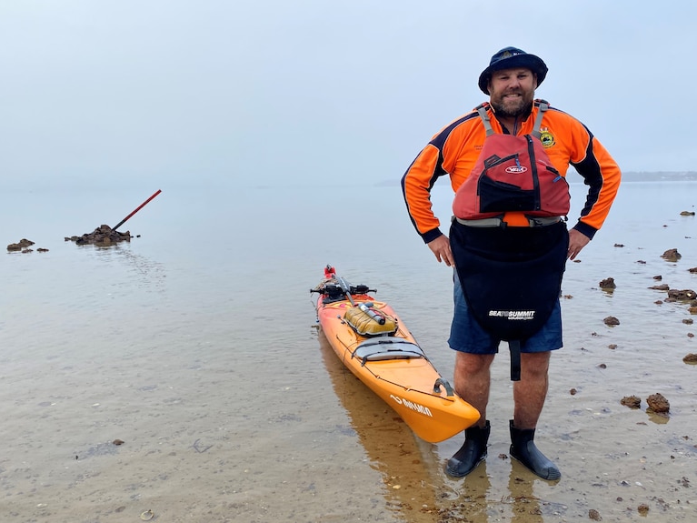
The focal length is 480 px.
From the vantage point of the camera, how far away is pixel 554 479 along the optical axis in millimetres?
4076

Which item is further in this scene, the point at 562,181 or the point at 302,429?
the point at 302,429

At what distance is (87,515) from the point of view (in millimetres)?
3996

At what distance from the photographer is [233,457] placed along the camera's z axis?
4.83 meters

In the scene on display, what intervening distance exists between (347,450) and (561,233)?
2.95 metres

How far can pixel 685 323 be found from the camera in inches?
338

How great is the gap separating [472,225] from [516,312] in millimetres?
731

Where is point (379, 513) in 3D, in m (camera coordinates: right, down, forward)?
(0.25, 1.99, 3.84)

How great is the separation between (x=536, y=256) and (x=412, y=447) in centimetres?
242

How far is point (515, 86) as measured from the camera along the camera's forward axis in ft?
11.1

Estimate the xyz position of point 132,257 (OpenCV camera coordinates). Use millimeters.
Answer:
(-9580, -161, 21591)

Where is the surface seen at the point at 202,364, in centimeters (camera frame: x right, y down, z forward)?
(-233, 164, 775)

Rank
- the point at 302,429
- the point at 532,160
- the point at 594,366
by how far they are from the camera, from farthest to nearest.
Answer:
the point at 594,366 → the point at 302,429 → the point at 532,160

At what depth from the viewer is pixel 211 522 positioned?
3807mm

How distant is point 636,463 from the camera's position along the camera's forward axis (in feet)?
14.2

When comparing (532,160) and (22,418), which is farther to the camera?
(22,418)

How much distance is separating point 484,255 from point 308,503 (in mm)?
2484

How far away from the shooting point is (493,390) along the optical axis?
6141 millimetres

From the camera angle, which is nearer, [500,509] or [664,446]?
[500,509]

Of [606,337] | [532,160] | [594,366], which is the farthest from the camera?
[606,337]

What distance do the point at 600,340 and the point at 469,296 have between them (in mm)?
5532

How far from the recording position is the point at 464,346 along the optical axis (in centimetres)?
377

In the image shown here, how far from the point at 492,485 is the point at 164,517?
2.69m
